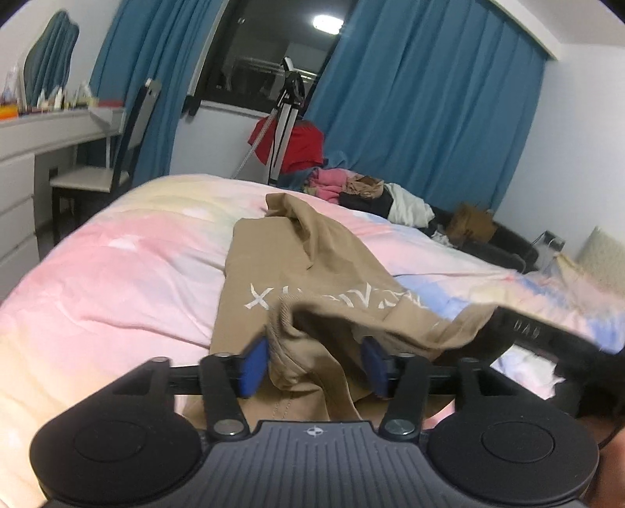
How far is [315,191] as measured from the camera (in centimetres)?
151.0

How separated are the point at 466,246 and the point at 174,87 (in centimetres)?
183.7

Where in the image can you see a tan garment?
(281, 266)

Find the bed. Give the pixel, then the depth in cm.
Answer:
(116, 281), 29.3 cm

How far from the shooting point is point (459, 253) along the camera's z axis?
3.034 feet

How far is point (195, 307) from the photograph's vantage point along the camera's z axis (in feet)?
1.04

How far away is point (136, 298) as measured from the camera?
0.28m

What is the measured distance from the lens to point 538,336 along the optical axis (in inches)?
6.70

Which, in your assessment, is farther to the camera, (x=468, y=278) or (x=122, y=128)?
(x=122, y=128)

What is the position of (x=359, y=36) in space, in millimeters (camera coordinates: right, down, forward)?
(276, -1408, 1302)

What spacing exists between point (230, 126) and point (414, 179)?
123.4 centimetres

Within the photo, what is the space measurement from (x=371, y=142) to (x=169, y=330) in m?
1.73

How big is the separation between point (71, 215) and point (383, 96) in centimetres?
212.3

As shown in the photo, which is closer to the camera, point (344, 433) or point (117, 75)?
point (344, 433)

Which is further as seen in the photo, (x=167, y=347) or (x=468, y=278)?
(x=468, y=278)

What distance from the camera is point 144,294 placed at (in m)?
0.30

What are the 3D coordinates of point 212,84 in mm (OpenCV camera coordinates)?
(-653, -1211, 1515)

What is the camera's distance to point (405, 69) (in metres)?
1.42

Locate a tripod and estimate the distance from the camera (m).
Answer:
[284,117], 1.128 m

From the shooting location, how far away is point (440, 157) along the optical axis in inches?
68.22
